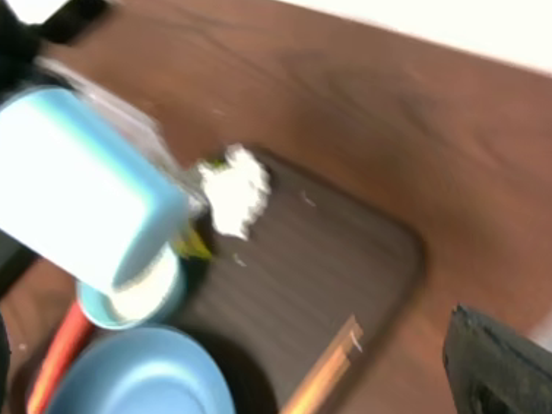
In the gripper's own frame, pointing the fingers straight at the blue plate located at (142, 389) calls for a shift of 91 mm to the left and 326 mm down.
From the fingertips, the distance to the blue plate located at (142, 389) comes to 435 mm.
